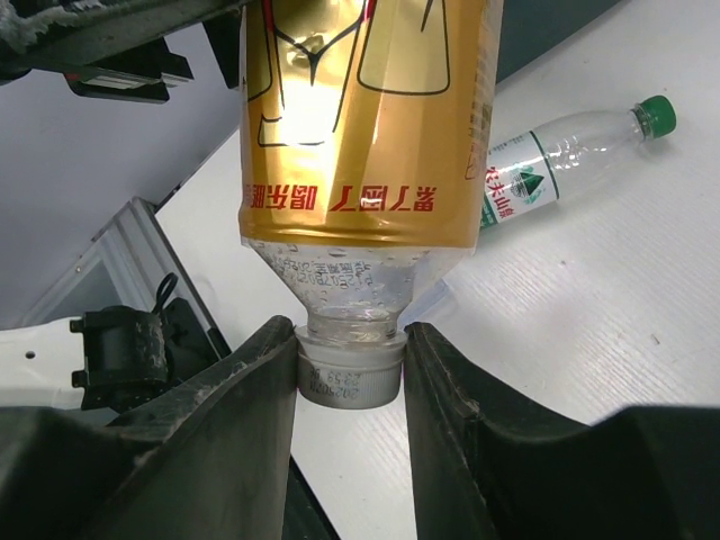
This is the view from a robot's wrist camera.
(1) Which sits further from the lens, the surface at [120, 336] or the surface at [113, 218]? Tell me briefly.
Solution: I think the surface at [113, 218].
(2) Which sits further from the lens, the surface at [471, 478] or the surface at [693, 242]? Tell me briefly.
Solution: I think the surface at [693, 242].
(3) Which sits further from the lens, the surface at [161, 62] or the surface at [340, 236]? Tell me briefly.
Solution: I think the surface at [161, 62].
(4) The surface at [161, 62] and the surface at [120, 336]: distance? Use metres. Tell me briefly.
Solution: Close to 0.312 metres.
